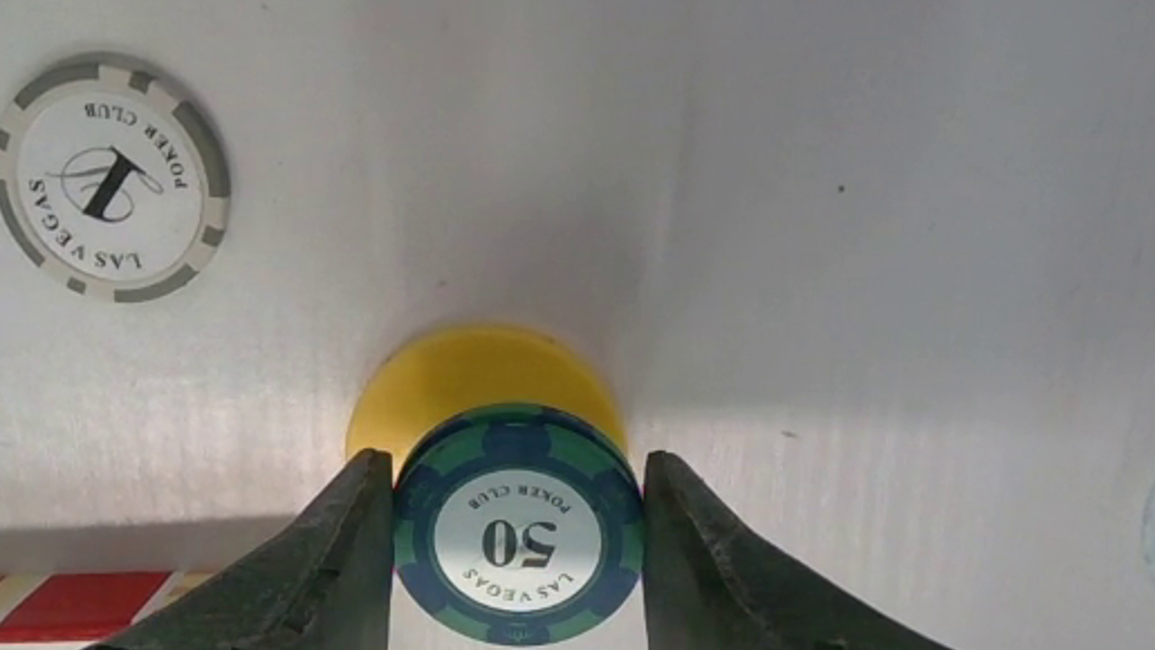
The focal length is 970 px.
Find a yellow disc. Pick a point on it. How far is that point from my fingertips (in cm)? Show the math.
Where the fingertips would meet: at (523, 469), depth ≈ 14.9 cm
Yellow disc: at (472, 382), depth ≈ 15.9 cm
Ahead = object depth - fingertip depth = 15.9 - 14.9 = 1.0 cm
Right of the fingertips ≈ -0.9 cm
Down from the fingertips ≈ -1.3 cm
Total distance = √(ahead² + right² + down²) = √(1.0² + (-0.9)² + (-1.3)²) = 1.9 cm
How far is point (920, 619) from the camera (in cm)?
18.1
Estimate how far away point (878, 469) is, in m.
0.171
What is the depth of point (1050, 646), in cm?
18.1
